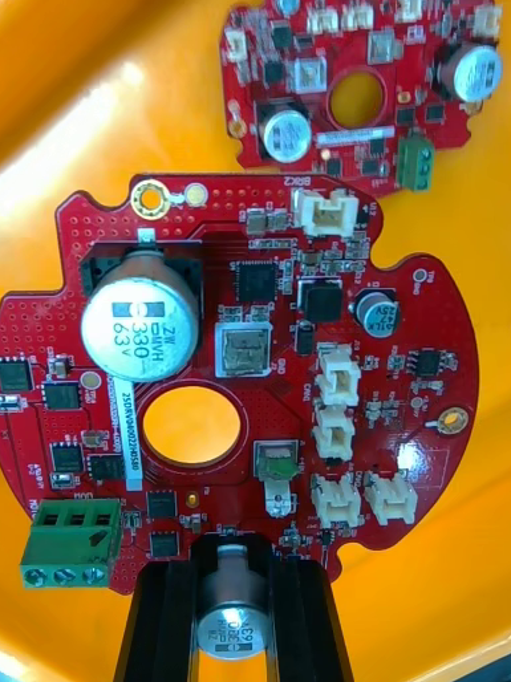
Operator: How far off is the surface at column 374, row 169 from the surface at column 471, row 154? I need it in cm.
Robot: approximately 3.9 centimeters
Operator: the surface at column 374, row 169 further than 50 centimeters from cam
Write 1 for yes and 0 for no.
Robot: 0
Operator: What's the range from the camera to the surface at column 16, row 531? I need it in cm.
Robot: approximately 23.3 centimeters
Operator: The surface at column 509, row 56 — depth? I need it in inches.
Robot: approximately 7.3 inches
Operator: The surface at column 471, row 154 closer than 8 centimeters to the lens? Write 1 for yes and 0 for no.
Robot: 0
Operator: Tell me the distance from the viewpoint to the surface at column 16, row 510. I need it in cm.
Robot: approximately 23.8 centimeters
